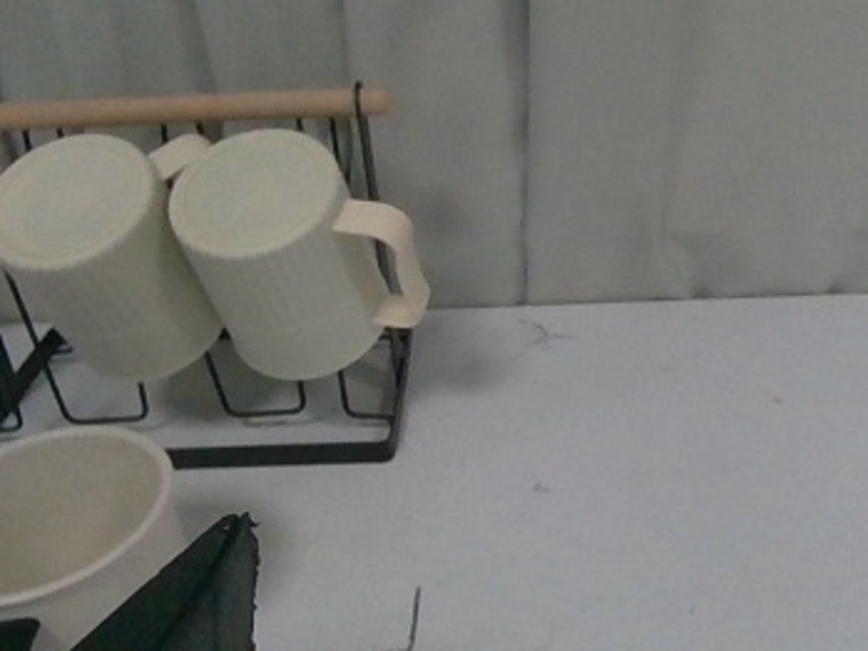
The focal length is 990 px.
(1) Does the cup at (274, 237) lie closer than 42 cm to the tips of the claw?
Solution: yes
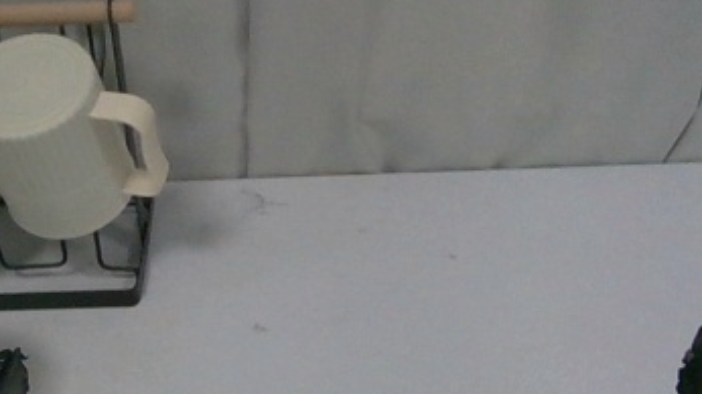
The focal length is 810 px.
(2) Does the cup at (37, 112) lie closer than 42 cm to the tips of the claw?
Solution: yes
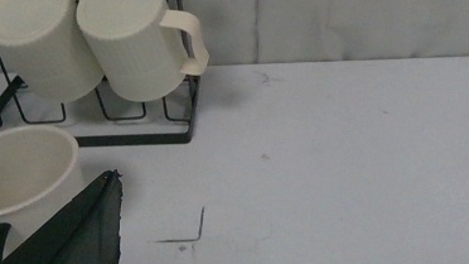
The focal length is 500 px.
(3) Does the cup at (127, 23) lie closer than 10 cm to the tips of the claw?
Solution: no
